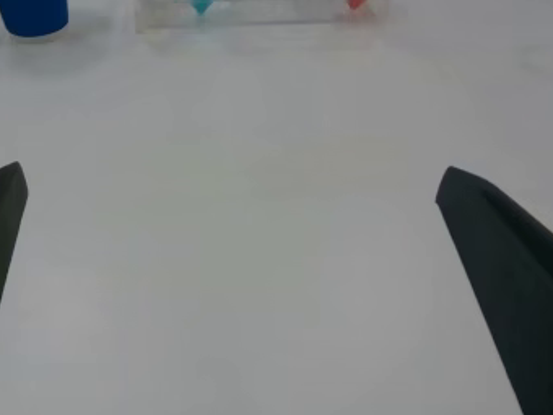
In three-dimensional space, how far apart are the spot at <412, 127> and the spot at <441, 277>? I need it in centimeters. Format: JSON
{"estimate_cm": 13.7}
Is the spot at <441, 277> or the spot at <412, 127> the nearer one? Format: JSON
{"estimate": "spot at <441, 277>"}
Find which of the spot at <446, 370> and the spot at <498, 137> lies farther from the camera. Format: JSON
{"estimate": "spot at <498, 137>"}
